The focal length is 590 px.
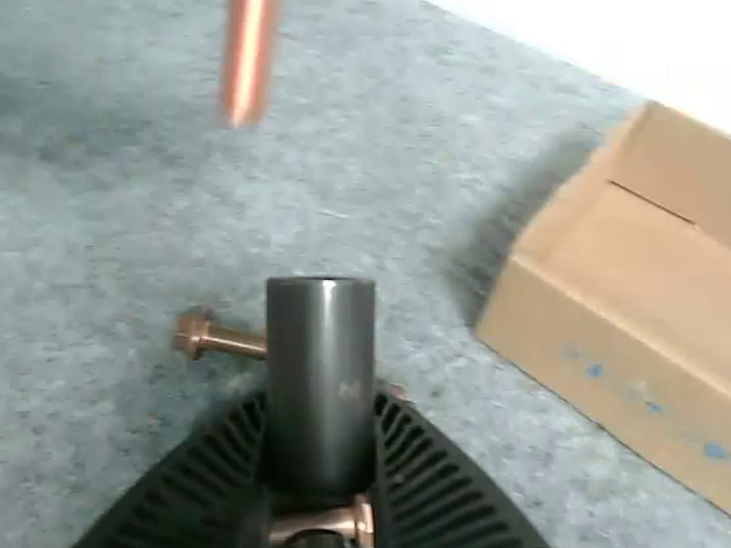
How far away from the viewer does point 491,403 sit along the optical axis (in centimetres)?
22.7

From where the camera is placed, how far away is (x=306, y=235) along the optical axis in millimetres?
271

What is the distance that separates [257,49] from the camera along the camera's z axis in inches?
4.12

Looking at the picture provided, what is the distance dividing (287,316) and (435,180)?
21.9 centimetres

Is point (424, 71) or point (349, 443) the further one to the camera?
point (424, 71)

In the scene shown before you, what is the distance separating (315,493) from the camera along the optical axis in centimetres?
10.4

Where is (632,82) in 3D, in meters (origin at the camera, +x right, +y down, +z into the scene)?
(0.180, -0.129, 0.404)

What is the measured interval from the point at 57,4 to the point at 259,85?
1.112ft

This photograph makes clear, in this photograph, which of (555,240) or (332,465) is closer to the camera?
(332,465)

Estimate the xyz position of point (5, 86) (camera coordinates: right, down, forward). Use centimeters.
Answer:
(-18.6, -9.7, 30.9)

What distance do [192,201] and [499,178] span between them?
159 mm

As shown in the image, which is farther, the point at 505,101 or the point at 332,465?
the point at 505,101

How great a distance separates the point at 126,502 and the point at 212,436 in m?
0.02

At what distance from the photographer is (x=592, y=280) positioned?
277 millimetres

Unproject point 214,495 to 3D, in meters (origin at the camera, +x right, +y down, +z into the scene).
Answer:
(-0.023, 0.034, 0.090)

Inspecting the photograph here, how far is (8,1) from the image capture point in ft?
1.19

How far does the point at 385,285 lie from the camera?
0.26m

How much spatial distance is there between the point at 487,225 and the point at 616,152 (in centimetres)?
7.7

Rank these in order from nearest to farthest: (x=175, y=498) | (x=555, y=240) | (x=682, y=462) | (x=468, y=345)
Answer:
(x=175, y=498), (x=682, y=462), (x=468, y=345), (x=555, y=240)

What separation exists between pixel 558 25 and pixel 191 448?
0.40m

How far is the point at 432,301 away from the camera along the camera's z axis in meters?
0.26

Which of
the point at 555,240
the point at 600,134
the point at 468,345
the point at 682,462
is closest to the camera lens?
the point at 682,462

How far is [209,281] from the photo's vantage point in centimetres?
24.5
